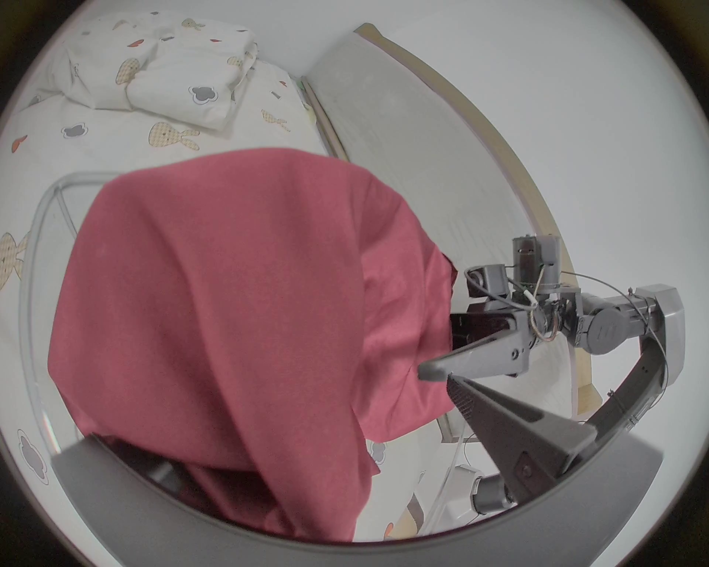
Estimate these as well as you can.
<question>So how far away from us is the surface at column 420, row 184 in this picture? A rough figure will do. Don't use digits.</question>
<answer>Thirty-eight centimetres.</answer>
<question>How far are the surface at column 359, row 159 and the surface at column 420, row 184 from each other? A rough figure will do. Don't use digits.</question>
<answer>Nineteen centimetres.</answer>
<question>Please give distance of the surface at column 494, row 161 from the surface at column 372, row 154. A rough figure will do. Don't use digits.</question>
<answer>Twenty-nine centimetres.</answer>
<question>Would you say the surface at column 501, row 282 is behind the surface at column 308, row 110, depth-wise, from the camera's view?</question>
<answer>No.</answer>
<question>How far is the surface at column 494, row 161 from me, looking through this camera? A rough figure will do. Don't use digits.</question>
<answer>Twenty-nine centimetres.</answer>
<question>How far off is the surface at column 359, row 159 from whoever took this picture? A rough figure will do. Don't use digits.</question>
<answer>Forty-six centimetres.</answer>
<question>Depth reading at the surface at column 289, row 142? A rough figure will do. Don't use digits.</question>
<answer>Thirty-six centimetres.</answer>
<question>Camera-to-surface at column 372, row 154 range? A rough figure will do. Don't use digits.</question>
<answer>Forty-four centimetres.</answer>
